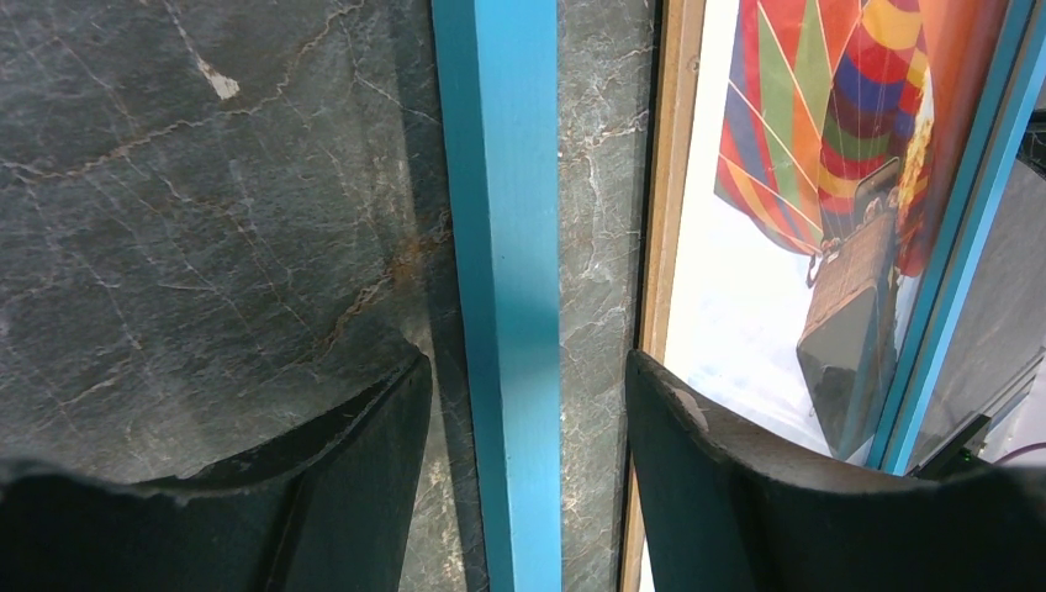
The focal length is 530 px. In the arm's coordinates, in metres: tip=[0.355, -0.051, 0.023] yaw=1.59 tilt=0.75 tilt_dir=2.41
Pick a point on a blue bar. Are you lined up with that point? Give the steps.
Blue bar: at (495, 33)
Going straight down, the gripper lands at: (524, 363)
Error right in the image ≈ -0.008 m
Error up in the image ≈ 0.083 m
Image right, in the arm's axes = (cos(yaw), sin(yaw)) = (cos(1.59), sin(1.59)) = (-0.019, 1.000)
Image up, in the arm's axes = (-sin(yaw), cos(yaw)) = (-1.000, -0.019)
Move = error right · image right + error up · image up = -0.008 · (-0.019, 1.000) + 0.083 · (-1.000, -0.019) = (-0.083, -0.010) m
New position = tip + move = (0.355, -0.051) + (-0.083, -0.010) = (0.272, -0.061) m
Length of the move = √((-0.083)² + (-0.010)²) = 0.084 m
Lined up (within 0.02 m)? 0.084 ≥ 0.02, so no
